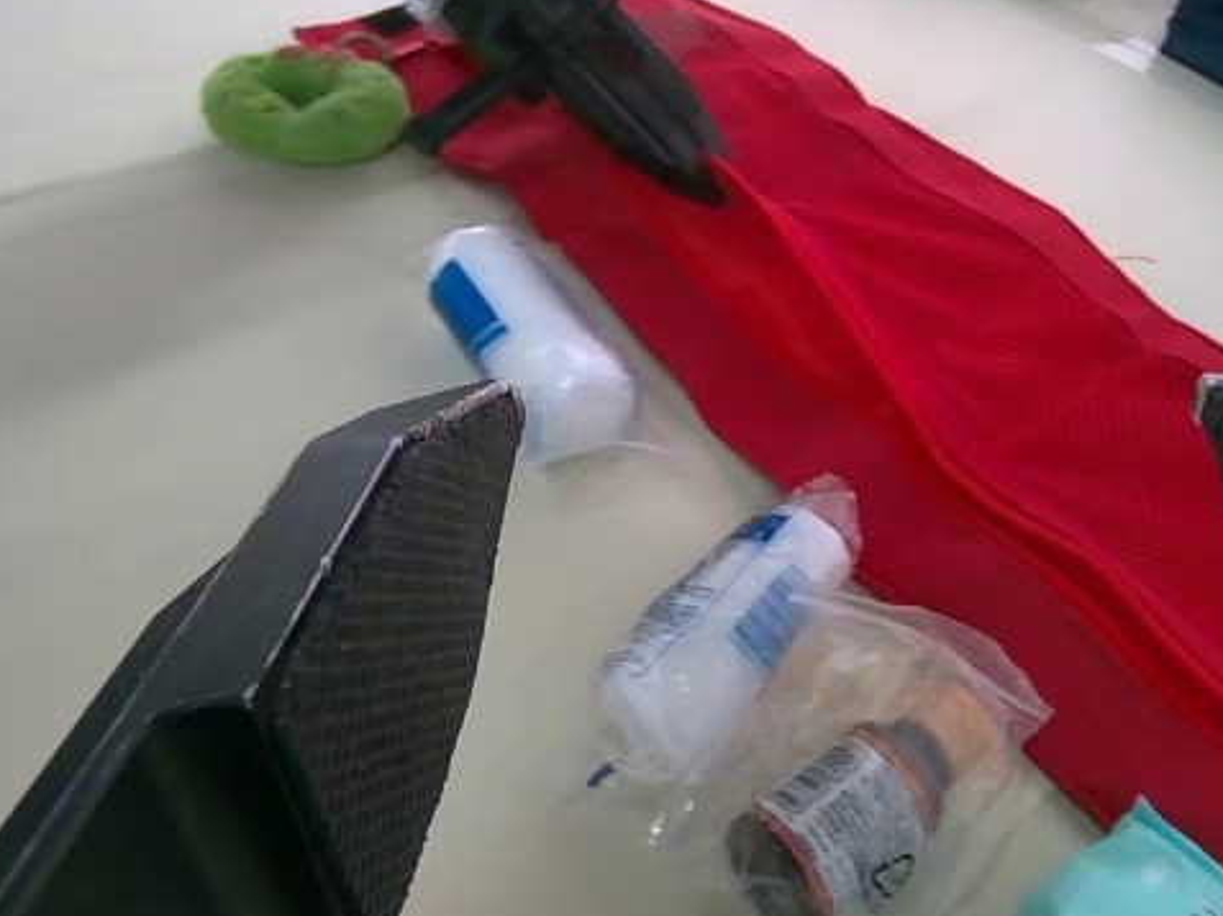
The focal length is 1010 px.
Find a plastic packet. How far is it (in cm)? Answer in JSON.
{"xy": [503, 306], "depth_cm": 28.1}
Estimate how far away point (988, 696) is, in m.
0.22
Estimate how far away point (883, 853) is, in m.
0.19
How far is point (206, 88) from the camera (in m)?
0.34
